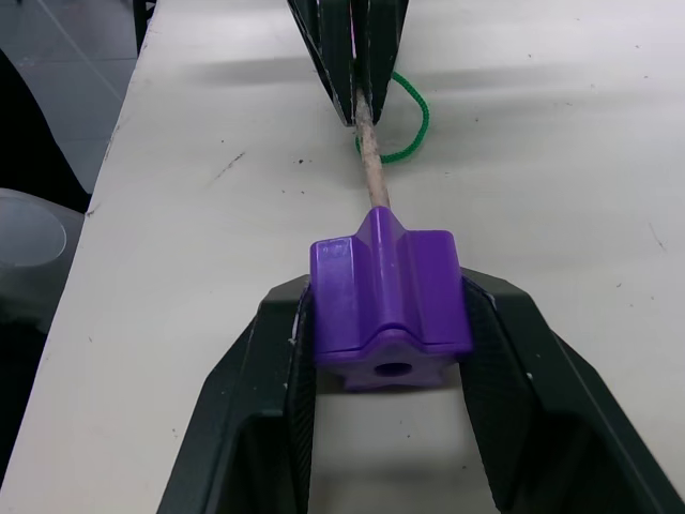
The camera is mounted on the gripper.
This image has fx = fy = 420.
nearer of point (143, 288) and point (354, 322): point (354, 322)
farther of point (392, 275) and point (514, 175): point (514, 175)
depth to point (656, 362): 3.7 inches
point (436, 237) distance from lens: 3.6 inches
